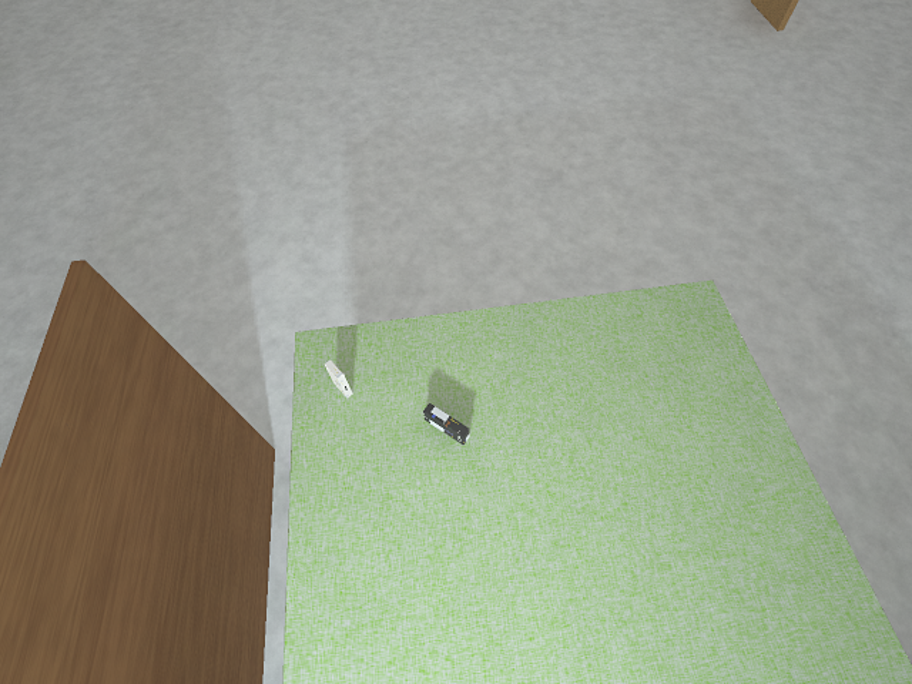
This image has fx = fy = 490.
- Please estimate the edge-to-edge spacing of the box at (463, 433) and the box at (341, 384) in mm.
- 141 mm
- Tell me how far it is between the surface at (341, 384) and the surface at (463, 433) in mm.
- 224 mm
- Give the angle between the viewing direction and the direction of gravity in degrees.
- 31 deg
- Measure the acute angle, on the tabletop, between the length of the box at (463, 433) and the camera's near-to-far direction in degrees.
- 53 deg
